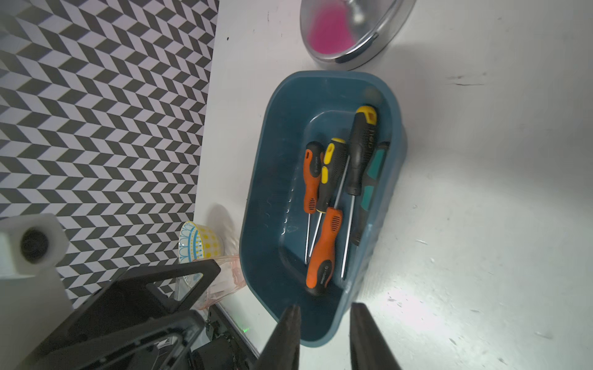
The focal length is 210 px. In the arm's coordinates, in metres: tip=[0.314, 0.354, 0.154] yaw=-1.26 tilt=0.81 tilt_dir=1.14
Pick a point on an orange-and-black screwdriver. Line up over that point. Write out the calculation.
Orange-and-black screwdriver: at (320, 271)
Where the gripper would land: (404, 255)
Error right in the picture ≈ -0.086 m
Error up in the picture ≈ -0.026 m
Picture right, in the arm's axes = (cos(yaw), sin(yaw)) = (cos(-1.26), sin(-1.26)) = (0.306, -0.952)
Picture up, in the arm's axes = (-sin(yaw), cos(yaw)) = (0.952, 0.306)
Move = error right × picture right + error up × picture up = -0.086 × (0.306, -0.952) + (-0.026) × (0.952, 0.306) = (-0.051, 0.074) m
New position = tip + move = (0.314, 0.354) + (-0.051, 0.074) = (0.263, 0.428) m
Distance to move = √((-0.051)² + 0.074²) = 0.090 m
Lined up before the move (within 0.02 m)? 0.090 ≥ 0.02, so no
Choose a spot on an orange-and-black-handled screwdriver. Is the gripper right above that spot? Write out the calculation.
Orange-and-black-handled screwdriver: at (313, 153)
Where the gripper would land: (404, 255)
Error right in the picture ≈ -0.093 m
Error up in the picture ≈ 0.103 m
Picture right, in the arm's axes = (cos(yaw), sin(yaw)) = (cos(-1.26), sin(-1.26)) = (0.306, -0.952)
Picture up, in the arm's axes = (-sin(yaw), cos(yaw)) = (0.952, 0.306)
Move = error right × picture right + error up × picture up = -0.093 × (0.306, -0.952) + 0.103 × (0.952, 0.306) = (0.070, 0.120) m
New position = tip + move = (0.314, 0.354) + (0.070, 0.120) = (0.384, 0.474) m
Distance to move = √(0.070² + 0.120²) = 0.139 m
Lined up (within 0.02 m)? 0.139 ≥ 0.02, so no
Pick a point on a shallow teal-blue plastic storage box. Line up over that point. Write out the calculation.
Shallow teal-blue plastic storage box: at (316, 100)
Where the gripper would land: (404, 255)
Error right in the picture ≈ -0.088 m
Error up in the picture ≈ 0.162 m
Picture right, in the arm's axes = (cos(yaw), sin(yaw)) = (cos(-1.26), sin(-1.26)) = (0.306, -0.952)
Picture up, in the arm's axes = (-sin(yaw), cos(yaw)) = (0.952, 0.306)
Move = error right × picture right + error up × picture up = -0.088 × (0.306, -0.952) + 0.162 × (0.952, 0.306) = (0.127, 0.133) m
New position = tip + move = (0.314, 0.354) + (0.127, 0.133) = (0.441, 0.487) m
Distance to move = √(0.127² + 0.133²) = 0.184 m
Lined up before the move (within 0.02 m)? 0.184 ≥ 0.02, so no
